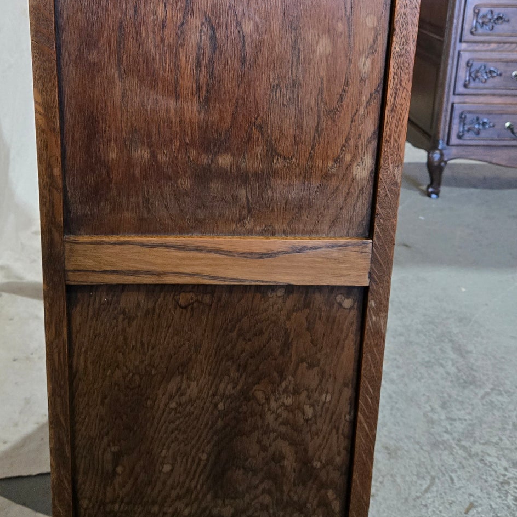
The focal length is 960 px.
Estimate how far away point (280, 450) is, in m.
1.131
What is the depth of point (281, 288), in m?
1.072
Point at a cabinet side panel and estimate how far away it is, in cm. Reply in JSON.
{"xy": [221, 52], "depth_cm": 99.7}
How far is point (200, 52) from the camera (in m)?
0.996
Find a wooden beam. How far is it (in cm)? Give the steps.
Location: (216, 260)
Edge pixels: (64, 260), (370, 260)
Apparent size = 370 - 64 = 306 px
Actual size ~ 33.2 cm
Depth = focal length * actual size / apparent size = 960 * 33.2 / 306 = 104.2 cm
